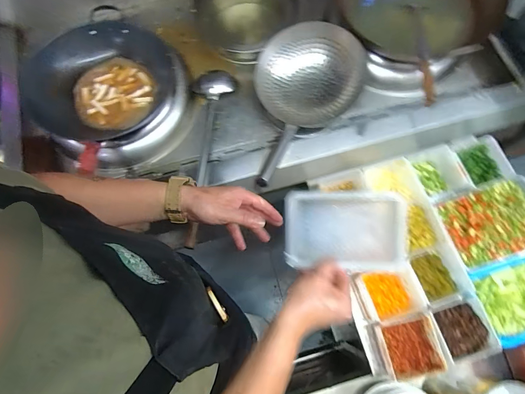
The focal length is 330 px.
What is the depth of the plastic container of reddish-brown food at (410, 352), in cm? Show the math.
Endpoints: (364, 350), (441, 350)
Physical size ≈ 17.2 cm
Size in pixels = 441 - 364 = 77 px
Depth = focal length · physical size / size in pixels = 330 · 17.2 / 77 = 73.7 cm
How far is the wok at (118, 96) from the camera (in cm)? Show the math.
Endpoints: (20, 98), (194, 99)
Physical size ≈ 47.8 cm
Size in pixels = √((194 - 20)² + (99 - 98)²) = 174 px
Depth = focal length · physical size / size in pixels = 330 · 47.8 / 174 = 90.7 cm
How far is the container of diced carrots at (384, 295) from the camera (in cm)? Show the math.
Endpoints: (354, 293), (424, 293)
Physical size ≈ 16.3 cm
Size in pixels = 424 - 354 = 70 px
Depth = focal length · physical size / size in pixels = 330 · 16.3 / 70 = 76.8 cm
